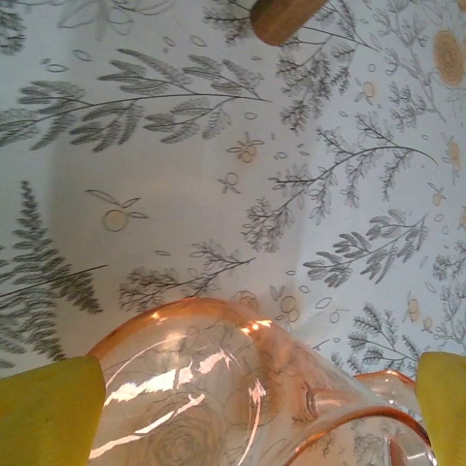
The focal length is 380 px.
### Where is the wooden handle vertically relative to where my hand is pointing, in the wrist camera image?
8.3cm up

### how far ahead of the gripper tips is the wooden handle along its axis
9.5cm

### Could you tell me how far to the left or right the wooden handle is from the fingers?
0.7cm right

